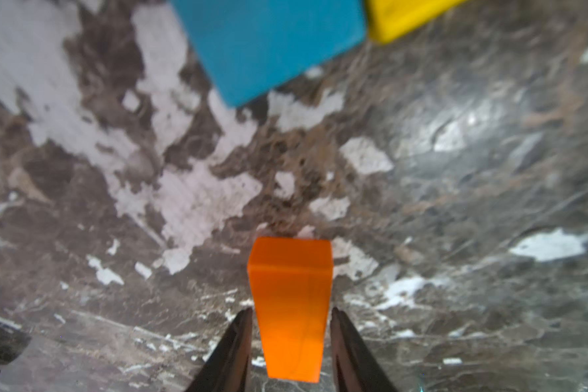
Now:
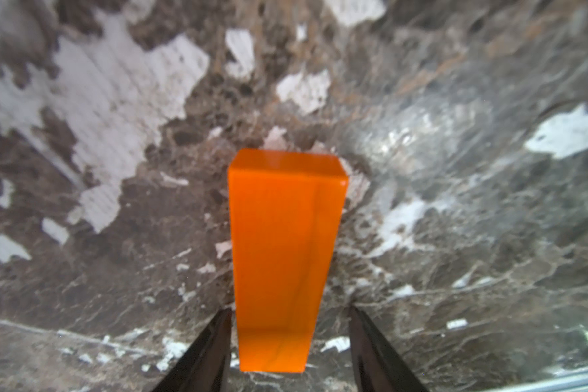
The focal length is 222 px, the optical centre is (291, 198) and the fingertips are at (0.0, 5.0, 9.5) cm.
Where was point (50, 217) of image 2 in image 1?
[141, 262]
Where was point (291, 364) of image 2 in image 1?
[307, 375]
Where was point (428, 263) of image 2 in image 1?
[427, 318]
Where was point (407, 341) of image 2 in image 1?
[408, 368]
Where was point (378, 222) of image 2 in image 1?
[384, 287]
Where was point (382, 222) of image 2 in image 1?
[387, 287]
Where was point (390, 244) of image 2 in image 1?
[394, 302]
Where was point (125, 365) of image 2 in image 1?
[179, 354]
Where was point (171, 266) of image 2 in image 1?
[221, 298]
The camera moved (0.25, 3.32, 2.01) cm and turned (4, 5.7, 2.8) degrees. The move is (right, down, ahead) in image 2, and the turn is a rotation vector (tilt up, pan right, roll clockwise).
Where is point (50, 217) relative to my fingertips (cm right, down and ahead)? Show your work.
Match in image 1: (141, 262)
Lens distortion: small
Without the rotation = (141, 262) rotated by (-4, -5.7, -2.8) degrees = (106, 294)
Shift in y = 294 - 217 = 77 px
Pixels from centre = 294 - 198 = 96 px
Depth = (focal length * move down - pixels from centre * move ahead) / shift = (222 * 3.32 - 96 * 2.01) / 77 = (737.04 - 192.96) / 77 = 544.08 / 77 = 7.1 cm
Right of the camera = (x - centre x) * depth / focal length = (50 - 291) * 7.1 / 222 = -7.7 cm
Down from the camera = (y - centre y) * depth / focal length = (217 - 198) * 7.1 / 222 = 0.6 cm
From the fingertips = (right, down, depth) - fingertips = (-7.7, 0.6, 7.1) - (0.0, 5.0, 9.5) = (-7.7, -4.4, -2.4) cm
Would closing now pinch that exact spot? no
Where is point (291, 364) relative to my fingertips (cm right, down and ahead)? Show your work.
Match in image 1: (307, 375)
Lens distortion: small, but non-square pixels can throw off triangulation
Depth by eye ~ 9.6 cm
Right of the camera ~ 0.0 cm
Down from the camera ~ 6.7 cm
From the fingertips = (right, down, depth) - fingertips = (0.0, 6.7, 9.6) - (0.0, 5.0, 9.5) = (0.0, 1.7, 0.1) cm
Would closing now pinch that exact spot? maybe
